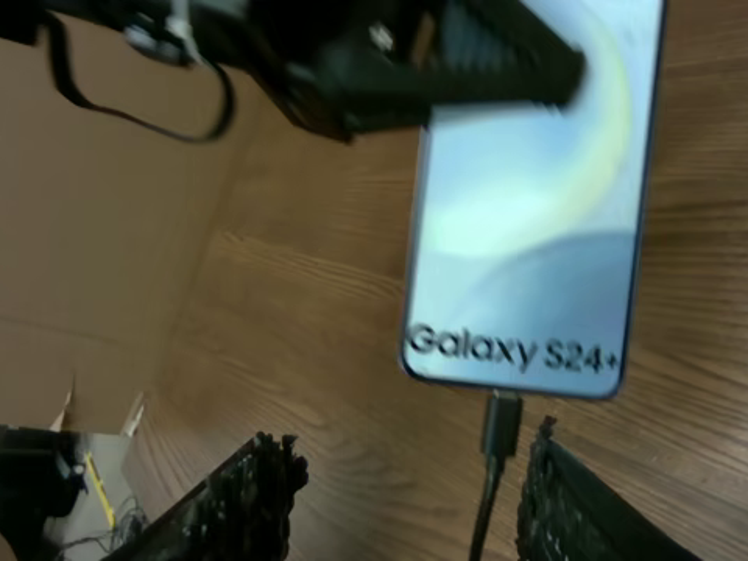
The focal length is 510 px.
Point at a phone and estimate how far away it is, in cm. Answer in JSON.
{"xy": [522, 264], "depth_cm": 16.9}
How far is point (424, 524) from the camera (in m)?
0.408
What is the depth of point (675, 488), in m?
0.299
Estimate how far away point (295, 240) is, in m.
0.683
